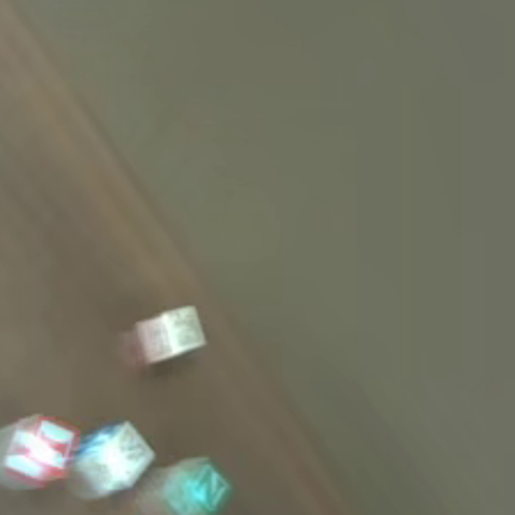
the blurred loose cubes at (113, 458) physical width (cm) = 4.2
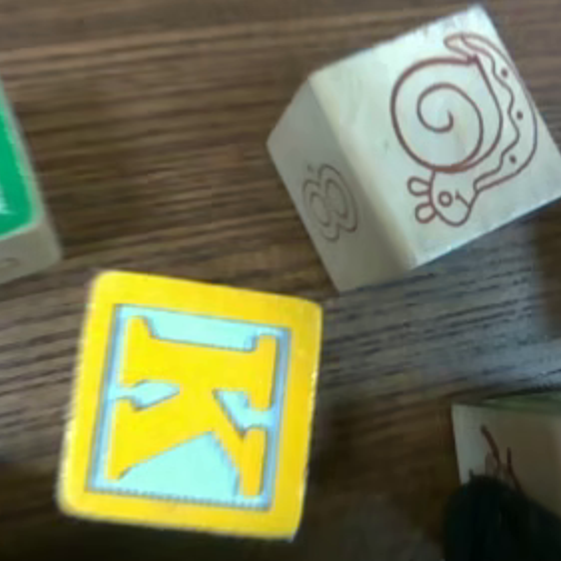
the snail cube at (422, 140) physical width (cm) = 3.9
